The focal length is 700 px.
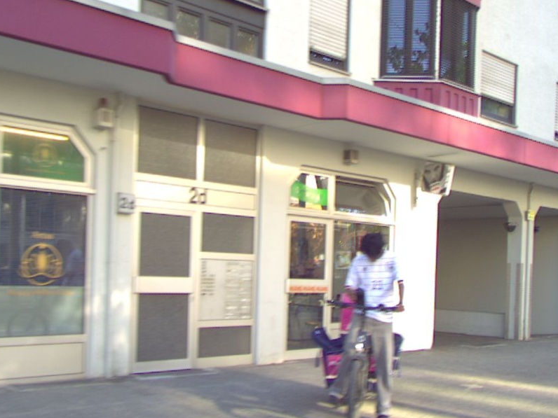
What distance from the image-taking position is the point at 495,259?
20013 millimetres

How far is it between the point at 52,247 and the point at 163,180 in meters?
1.75

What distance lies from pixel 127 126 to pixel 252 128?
2.32 m

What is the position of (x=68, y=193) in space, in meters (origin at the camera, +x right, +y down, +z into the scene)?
(-2.50, -0.18, 8.13)

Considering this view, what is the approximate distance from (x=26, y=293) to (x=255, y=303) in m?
3.46

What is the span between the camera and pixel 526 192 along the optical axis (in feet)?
50.9

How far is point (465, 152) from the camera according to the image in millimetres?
12700

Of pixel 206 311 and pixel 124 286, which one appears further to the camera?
pixel 206 311

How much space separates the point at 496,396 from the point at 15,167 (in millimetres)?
6064

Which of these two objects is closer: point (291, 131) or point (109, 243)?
point (109, 243)

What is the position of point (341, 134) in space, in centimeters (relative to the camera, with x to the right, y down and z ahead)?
(96, -112, 1124)

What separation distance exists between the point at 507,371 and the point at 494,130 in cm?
415

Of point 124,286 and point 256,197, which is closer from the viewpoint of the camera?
point 124,286

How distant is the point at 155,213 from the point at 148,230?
26cm

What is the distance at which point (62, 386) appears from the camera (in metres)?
7.24

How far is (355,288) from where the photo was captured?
21.6 feet

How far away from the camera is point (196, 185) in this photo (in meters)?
9.43

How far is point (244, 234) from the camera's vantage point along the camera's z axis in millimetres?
10105

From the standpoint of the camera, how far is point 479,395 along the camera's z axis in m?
8.17

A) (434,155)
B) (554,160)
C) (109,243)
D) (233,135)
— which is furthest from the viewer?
(554,160)

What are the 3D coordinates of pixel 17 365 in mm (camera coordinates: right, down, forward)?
(-2947, 1687, 7521)

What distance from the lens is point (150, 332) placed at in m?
8.75

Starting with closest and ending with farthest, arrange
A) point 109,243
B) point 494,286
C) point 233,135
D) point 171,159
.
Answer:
point 109,243
point 171,159
point 233,135
point 494,286
